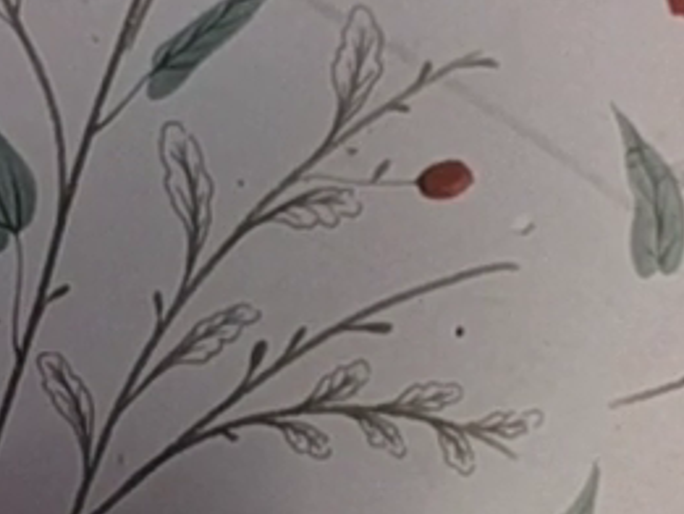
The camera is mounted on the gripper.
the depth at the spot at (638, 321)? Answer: 5.3 inches
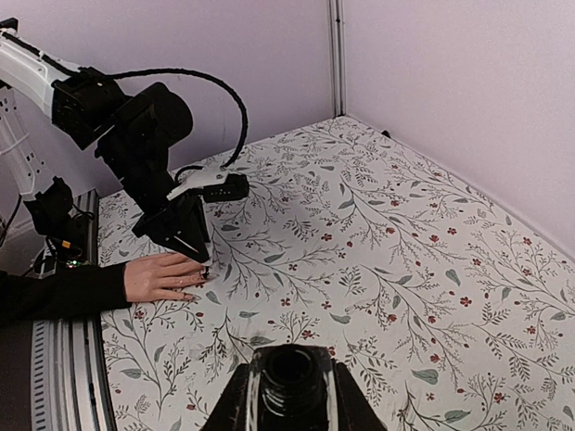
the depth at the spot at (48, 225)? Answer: 17.6 inches
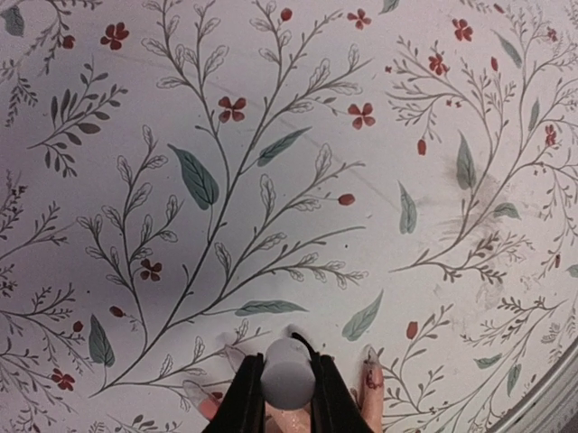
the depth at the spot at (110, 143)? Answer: 5.2 inches
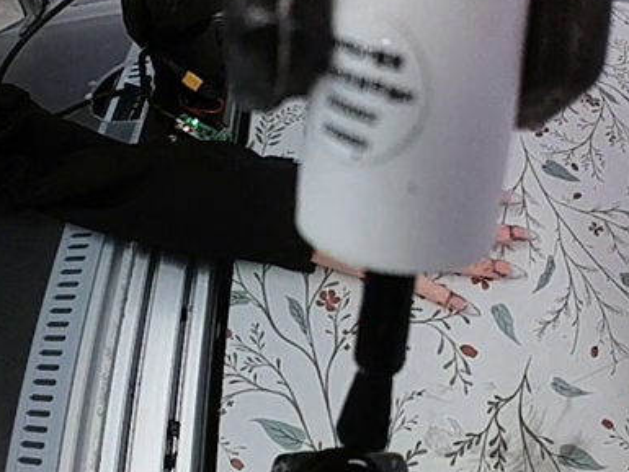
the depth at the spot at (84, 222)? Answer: 15.7 inches
